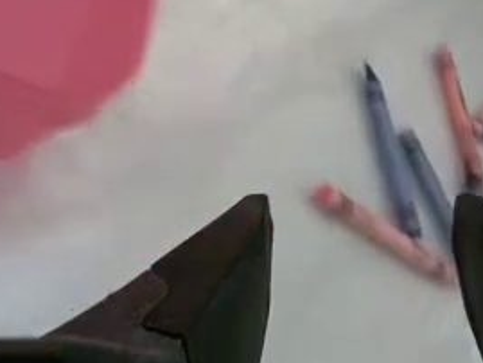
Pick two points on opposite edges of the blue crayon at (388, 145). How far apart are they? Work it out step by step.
Real size ≈ 9.4 cm
Edge pixels: (366, 65), (414, 238)
Apparent size = √((414 - 366)² + (238 - 65)²) = 180 px
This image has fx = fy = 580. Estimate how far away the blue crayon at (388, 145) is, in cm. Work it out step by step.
Distance = focal length × real size / apparent size = 580 × 9.4 / 180 = 30.3 cm
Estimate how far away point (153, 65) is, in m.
0.23
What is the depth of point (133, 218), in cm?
20.2
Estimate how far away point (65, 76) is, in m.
0.20
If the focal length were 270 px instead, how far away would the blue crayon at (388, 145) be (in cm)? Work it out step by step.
Distance = focal length × real size / apparent size = 270 × 9.4 / 180 = 14.1 cm
